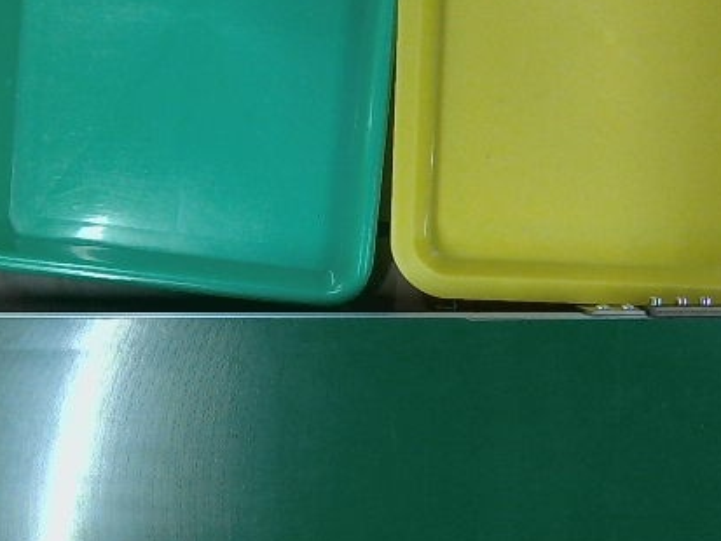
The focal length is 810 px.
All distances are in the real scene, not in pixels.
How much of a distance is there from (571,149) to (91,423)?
0.332 m

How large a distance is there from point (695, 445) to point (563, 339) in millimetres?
100

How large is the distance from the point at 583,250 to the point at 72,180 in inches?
12.91

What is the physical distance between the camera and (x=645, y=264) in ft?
1.680

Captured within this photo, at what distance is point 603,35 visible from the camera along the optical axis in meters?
0.506

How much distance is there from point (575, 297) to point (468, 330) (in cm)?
8.0

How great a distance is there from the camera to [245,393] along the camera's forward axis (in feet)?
1.526

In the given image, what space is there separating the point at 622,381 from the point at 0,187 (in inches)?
15.61

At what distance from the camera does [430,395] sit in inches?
18.01

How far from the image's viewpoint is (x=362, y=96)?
1.684ft

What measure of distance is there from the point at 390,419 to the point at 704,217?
0.794 ft

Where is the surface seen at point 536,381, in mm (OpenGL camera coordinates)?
(100, -63, -453)

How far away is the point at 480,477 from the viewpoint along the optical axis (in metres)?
0.458

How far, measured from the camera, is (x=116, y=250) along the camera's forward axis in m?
0.535

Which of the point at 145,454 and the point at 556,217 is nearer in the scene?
the point at 145,454

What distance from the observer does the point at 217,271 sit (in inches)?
20.50

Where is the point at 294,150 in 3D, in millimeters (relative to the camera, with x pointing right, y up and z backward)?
(-41, 75, -525)

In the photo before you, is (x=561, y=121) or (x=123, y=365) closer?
(x=123, y=365)

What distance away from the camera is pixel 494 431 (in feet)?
1.496

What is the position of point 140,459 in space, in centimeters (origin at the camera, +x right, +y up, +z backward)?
(-12.5, -10.8, -47.2)
